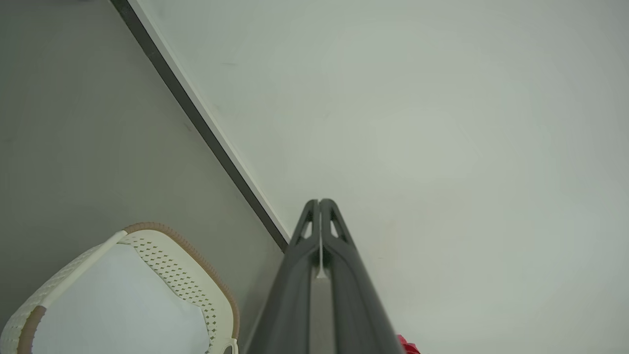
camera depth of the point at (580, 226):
70.6 centimetres
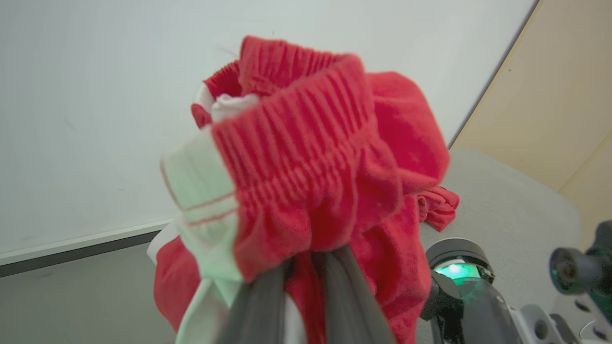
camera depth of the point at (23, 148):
43.1 centimetres
